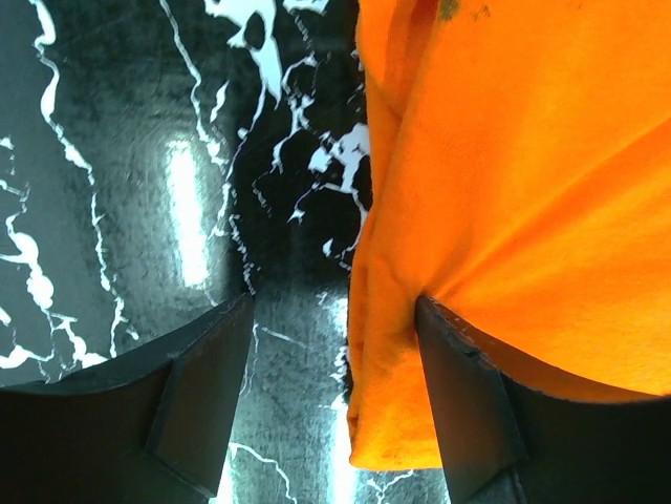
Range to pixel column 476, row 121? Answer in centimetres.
11.9
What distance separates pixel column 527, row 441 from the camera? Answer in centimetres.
6.4
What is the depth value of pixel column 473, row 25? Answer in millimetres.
108
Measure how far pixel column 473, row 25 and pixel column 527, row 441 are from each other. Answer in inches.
4.0
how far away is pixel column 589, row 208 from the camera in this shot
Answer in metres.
0.133
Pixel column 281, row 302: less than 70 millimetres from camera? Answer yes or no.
No.
